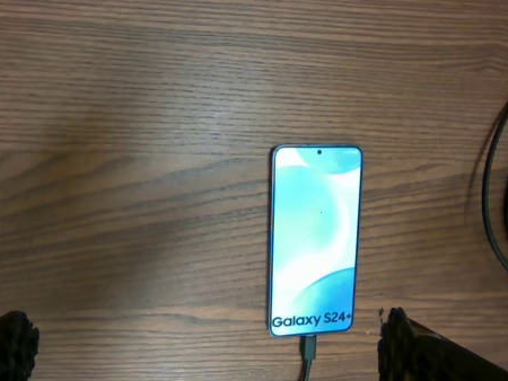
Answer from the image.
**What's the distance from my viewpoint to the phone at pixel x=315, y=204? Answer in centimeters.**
around 29.1 centimeters

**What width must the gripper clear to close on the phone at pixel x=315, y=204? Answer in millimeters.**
around 74 millimeters

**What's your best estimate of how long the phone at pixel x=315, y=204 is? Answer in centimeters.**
around 15.5 centimeters

